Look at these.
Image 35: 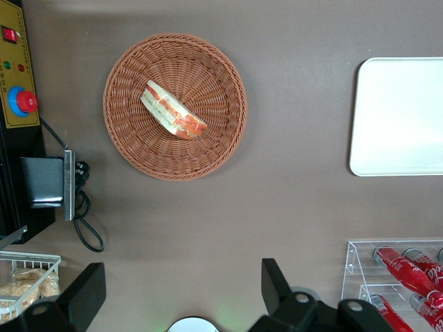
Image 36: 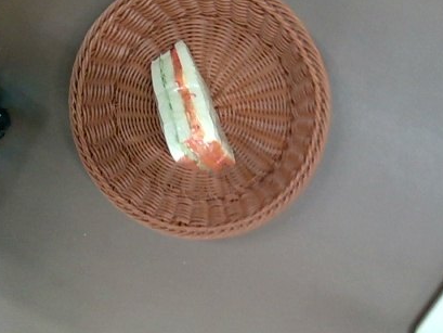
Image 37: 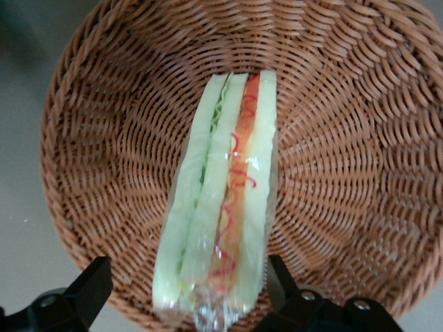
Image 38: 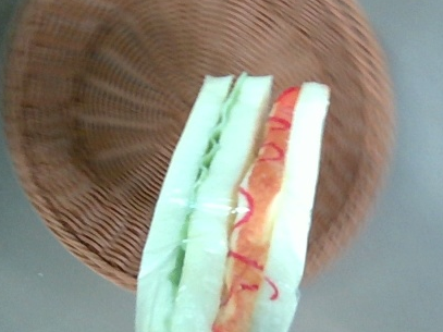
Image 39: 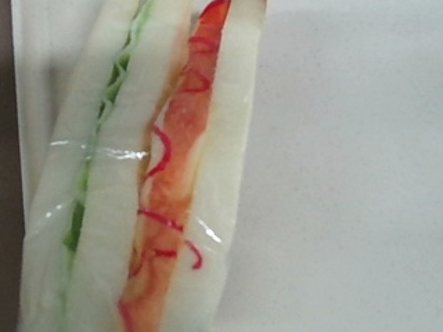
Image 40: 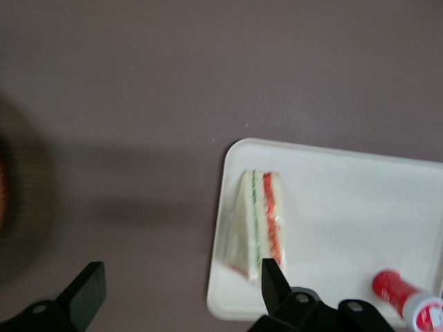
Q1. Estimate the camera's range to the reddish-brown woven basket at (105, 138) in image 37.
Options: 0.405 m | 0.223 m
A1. 0.223 m

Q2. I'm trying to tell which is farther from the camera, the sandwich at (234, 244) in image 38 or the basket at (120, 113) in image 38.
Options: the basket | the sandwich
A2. the basket

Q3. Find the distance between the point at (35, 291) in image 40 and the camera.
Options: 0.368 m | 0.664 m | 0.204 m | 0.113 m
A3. 0.368 m

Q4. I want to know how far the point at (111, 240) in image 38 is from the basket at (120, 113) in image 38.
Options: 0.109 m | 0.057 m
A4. 0.109 m

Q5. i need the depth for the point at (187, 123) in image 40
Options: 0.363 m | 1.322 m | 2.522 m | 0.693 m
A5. 0.363 m

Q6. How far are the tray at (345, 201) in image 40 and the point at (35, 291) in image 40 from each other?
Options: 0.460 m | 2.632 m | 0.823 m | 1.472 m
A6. 0.460 m

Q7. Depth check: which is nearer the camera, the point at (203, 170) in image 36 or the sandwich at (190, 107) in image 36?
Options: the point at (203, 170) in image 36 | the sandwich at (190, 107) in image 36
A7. the sandwich at (190, 107) in image 36

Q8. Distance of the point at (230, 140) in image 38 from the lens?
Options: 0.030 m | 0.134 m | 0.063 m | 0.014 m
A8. 0.134 m

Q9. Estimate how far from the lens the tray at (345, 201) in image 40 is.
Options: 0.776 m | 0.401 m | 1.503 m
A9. 0.401 m

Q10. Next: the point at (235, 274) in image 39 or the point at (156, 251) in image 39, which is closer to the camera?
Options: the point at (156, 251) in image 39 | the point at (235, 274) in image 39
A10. the point at (156, 251) in image 39

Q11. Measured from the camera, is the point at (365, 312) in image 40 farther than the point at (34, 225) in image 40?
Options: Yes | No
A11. No

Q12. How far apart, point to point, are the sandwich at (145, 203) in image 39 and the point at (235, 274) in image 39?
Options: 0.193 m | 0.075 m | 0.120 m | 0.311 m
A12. 0.120 m

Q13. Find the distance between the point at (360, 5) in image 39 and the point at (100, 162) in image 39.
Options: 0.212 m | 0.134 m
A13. 0.134 m

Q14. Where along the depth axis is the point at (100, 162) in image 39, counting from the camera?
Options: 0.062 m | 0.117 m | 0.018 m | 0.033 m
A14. 0.117 m

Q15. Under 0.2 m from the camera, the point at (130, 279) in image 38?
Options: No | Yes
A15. No

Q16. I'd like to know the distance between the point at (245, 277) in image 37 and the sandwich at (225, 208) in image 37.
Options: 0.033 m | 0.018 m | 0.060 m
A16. 0.033 m

